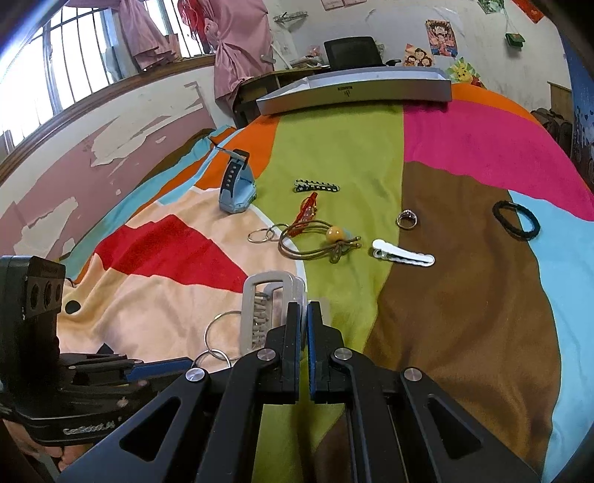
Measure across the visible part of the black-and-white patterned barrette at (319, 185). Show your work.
Actual size ≈ 5.6 cm
Edges: (293, 186), (337, 185)
Size in pixels = √((337 - 293)² + (186 - 185)²) = 44 px
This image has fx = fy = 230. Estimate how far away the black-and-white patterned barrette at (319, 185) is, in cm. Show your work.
Distance from the camera = focal length × actual size / size in pixels = 230 × 5.6 / 44 = 29.3 cm
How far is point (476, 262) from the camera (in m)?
0.135
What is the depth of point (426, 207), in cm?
20.1
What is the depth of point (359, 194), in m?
0.253
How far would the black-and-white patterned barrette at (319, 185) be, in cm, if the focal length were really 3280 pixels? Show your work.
Distance from the camera = focal length × actual size / size in pixels = 3280 × 5.6 / 44 = 417.5 cm
